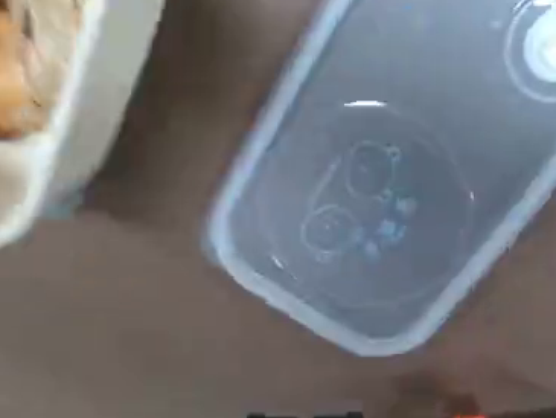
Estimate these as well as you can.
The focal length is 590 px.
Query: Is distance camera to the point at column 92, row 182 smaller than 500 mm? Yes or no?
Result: yes
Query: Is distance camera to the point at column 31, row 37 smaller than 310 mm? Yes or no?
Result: yes
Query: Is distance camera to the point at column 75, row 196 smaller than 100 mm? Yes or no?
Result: no
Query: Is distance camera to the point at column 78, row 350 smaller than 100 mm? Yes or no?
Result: no
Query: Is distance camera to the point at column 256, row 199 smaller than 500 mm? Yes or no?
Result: yes
